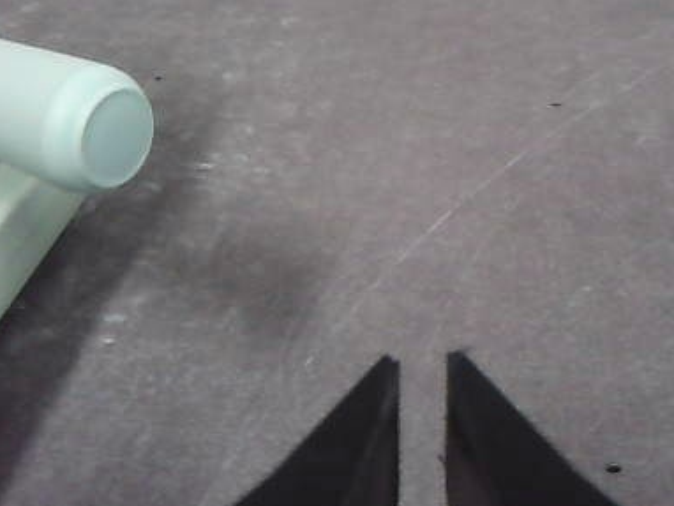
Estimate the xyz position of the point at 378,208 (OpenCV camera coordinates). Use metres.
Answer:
(0.018, -0.020, 0.355)

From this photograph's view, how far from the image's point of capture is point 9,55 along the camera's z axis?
20.1cm

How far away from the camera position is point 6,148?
0.652ft

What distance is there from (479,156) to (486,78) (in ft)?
0.290

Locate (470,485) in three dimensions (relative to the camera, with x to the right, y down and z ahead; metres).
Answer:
(0.016, 0.028, 0.098)

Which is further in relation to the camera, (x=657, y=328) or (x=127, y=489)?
(x=657, y=328)

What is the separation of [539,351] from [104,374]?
150mm

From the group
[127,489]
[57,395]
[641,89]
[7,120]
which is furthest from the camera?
[641,89]

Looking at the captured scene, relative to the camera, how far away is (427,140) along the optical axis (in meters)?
0.402

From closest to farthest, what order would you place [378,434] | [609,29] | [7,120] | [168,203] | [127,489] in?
[378,434], [7,120], [127,489], [168,203], [609,29]

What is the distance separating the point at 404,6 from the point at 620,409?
1.190ft

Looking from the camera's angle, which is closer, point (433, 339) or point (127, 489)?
point (127, 489)

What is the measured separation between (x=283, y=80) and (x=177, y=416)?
24.0 centimetres

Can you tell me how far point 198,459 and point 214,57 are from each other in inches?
11.25

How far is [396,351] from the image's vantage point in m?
0.287

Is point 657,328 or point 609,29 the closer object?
point 657,328

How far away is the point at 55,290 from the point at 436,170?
174 mm

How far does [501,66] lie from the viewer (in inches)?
18.49

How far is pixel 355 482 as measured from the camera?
8.6 centimetres

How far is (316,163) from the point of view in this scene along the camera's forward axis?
0.384 meters

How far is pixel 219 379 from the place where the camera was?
0.280m

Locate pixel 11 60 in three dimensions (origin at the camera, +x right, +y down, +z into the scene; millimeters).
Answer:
(-78, -47, 199)

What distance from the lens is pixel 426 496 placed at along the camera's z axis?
242mm
